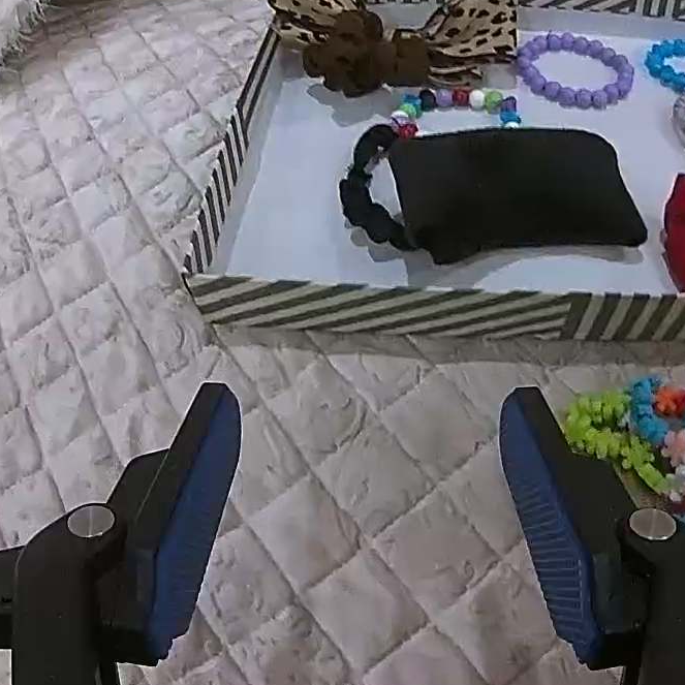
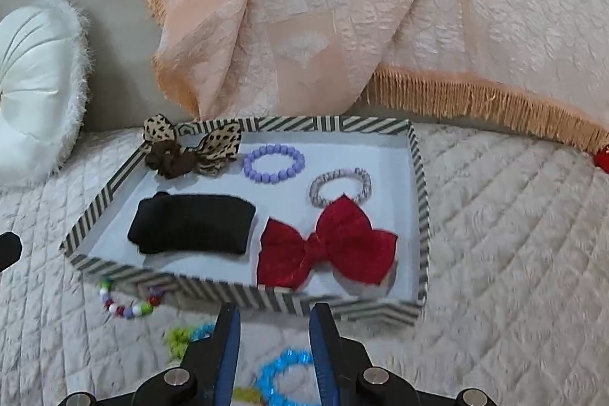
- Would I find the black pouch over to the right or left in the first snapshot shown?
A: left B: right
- B
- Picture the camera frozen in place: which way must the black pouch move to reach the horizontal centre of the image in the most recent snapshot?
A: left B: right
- B
